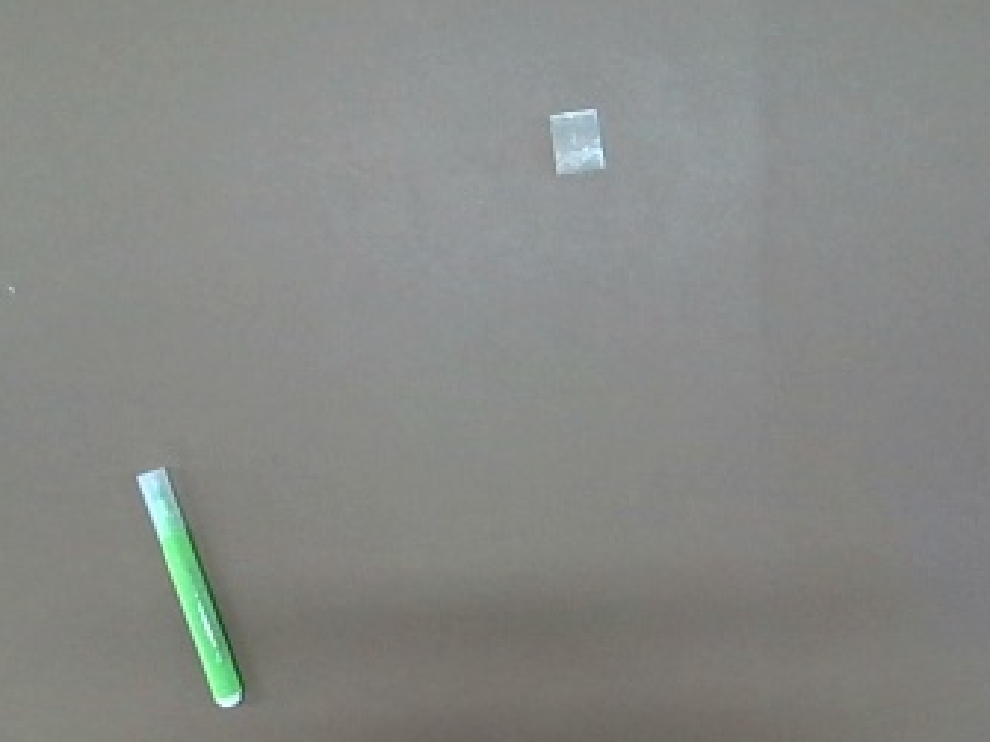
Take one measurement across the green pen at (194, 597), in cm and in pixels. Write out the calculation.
True span ≈ 13.1 cm
Edge pixels: (151, 470), (232, 705)
Span in pixels = √((232 − 151)² + (705 − 470)²) = 249 px
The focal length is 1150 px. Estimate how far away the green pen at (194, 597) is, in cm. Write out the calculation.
Depth = focal length × true span ÷ span in pixels = 1150 × 13.1 ÷ 249 = 60.5 cm
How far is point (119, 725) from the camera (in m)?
0.622
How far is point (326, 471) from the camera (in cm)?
59.4
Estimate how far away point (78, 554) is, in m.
0.608
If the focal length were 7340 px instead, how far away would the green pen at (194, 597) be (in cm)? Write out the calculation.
Depth = focal length × true span ÷ span in pixels = 7340 × 13.1 ÷ 249 = 386.2 cm
